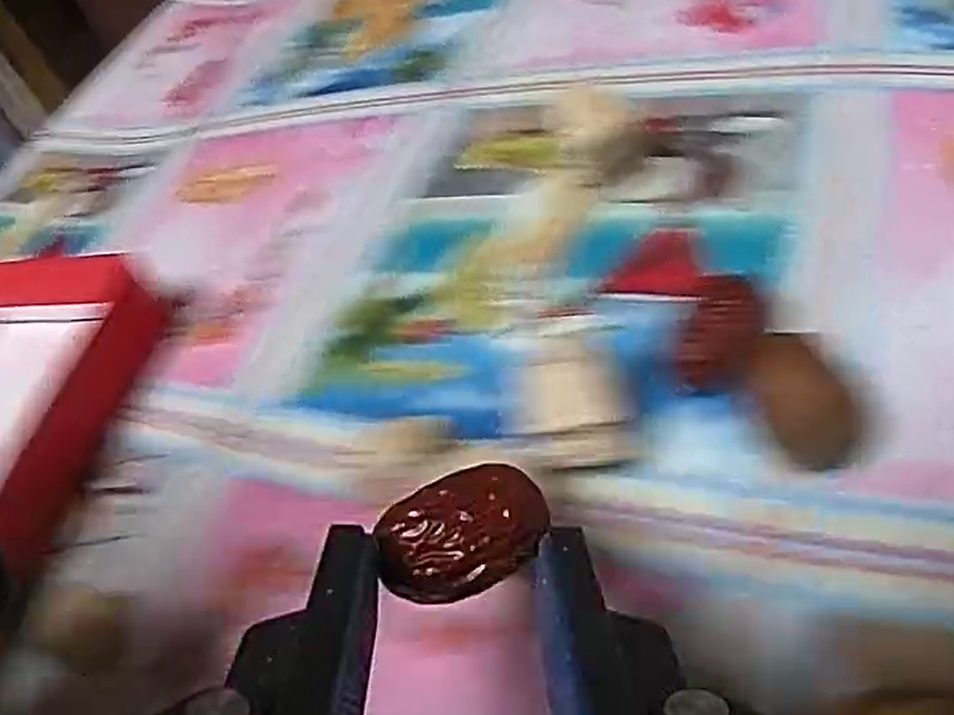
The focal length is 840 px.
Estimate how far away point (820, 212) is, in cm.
19.1
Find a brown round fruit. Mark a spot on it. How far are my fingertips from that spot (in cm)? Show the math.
Where the fingertips would meet: pixel (462, 564), depth ≈ 12.9 cm
Brown round fruit: pixel (468, 528), depth ≈ 11.8 cm
Ahead = object depth − fingertip depth = 11.8 − 12.9 = -1.1 cm
Right of the fingertips ≈ 0.1 cm
Down from the fingertips ≈ -0.8 cm
Straight-line distance = √(ahead² + right² + down²) = √((-1.1)² + 0.1² + (-0.8)²) = 1.4 cm
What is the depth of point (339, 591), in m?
0.099
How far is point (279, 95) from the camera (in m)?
0.365
